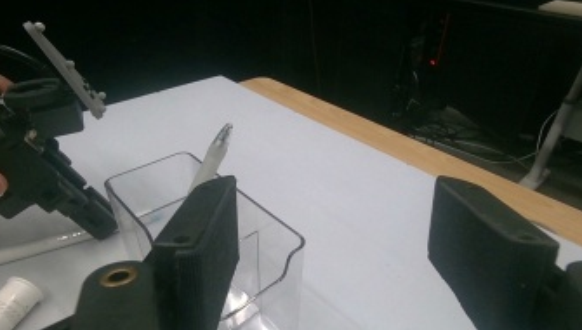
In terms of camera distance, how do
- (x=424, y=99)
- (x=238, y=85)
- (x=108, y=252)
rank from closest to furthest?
(x=108, y=252)
(x=238, y=85)
(x=424, y=99)

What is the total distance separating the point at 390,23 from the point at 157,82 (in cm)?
93.5

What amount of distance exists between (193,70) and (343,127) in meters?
0.77

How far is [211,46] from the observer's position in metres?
1.24

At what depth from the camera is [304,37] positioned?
1.58m

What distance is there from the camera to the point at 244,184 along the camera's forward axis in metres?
0.42

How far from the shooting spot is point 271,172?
1.442 feet

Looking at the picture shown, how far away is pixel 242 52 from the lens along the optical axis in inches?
53.43

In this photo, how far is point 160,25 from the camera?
3.482 feet

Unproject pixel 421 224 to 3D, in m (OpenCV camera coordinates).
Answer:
(0.129, 0.060, 0.371)

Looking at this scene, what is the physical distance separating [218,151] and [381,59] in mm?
1481

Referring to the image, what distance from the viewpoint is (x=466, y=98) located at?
6.305 feet

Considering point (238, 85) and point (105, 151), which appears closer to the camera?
point (105, 151)

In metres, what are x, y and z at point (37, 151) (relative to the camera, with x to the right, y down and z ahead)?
(-0.179, -0.009, 0.267)

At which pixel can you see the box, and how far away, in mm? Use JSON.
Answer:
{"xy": [273, 266], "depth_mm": 236}

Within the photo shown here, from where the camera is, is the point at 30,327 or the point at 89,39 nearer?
the point at 30,327

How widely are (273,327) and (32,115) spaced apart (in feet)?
0.70

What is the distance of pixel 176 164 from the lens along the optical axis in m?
0.27
